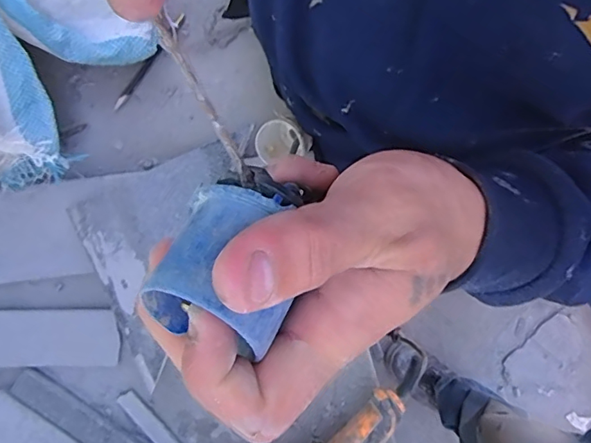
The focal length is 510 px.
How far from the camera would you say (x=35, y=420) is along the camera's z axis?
0.488 meters

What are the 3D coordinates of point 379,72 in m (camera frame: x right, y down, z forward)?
(0.052, -0.091, 0.317)

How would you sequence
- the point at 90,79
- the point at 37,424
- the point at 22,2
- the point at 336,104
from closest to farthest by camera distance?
the point at 336,104 < the point at 22,2 < the point at 37,424 < the point at 90,79

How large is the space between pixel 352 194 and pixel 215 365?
0.064 meters

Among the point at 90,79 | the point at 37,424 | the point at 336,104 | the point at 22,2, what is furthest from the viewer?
the point at 90,79

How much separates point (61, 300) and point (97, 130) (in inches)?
7.02

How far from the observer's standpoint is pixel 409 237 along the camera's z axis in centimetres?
15.8

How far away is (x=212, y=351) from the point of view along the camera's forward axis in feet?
0.466

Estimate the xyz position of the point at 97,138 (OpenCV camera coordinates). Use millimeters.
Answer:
(-207, -86, 530)

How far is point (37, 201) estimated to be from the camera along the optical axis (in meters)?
0.497

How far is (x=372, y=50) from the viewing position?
1.002 feet

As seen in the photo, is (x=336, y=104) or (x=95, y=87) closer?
(x=336, y=104)

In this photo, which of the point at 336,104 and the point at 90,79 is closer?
the point at 336,104

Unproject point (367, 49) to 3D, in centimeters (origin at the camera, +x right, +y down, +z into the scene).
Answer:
(4.3, -10.2, 30.6)

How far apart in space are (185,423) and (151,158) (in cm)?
27.4

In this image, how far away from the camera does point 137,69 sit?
0.542m

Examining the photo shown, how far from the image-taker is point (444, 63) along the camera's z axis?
0.896ft

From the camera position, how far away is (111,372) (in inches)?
20.09

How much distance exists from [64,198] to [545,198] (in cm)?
43.7

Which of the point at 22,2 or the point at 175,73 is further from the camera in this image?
the point at 175,73

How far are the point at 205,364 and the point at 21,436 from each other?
447mm

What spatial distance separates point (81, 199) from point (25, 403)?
205mm

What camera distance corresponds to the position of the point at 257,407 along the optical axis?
14.3cm
